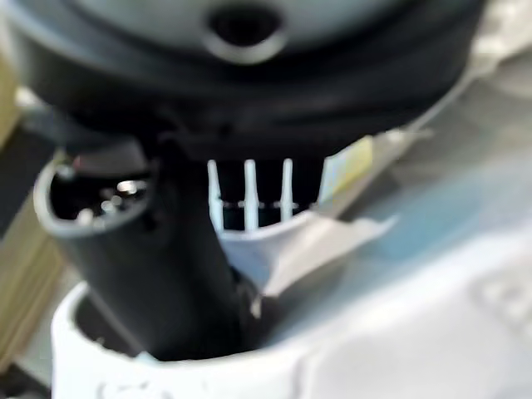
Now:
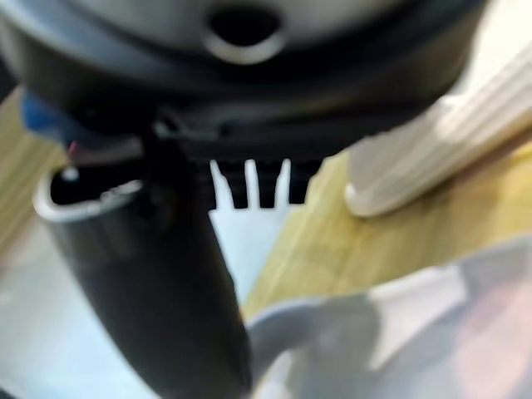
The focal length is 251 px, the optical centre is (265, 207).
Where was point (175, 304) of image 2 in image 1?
on the gripper
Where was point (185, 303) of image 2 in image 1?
on the gripper
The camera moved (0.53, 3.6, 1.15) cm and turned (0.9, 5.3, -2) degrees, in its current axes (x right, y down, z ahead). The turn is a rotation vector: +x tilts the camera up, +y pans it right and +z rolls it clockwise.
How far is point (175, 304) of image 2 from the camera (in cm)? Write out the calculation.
In image 1: it moves with the camera, so can't triangulate
Estimated depth ~ 6.0 cm
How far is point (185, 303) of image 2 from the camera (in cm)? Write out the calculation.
In image 1: it moves with the camera, so can't triangulate
Estimated depth ~ 6.2 cm
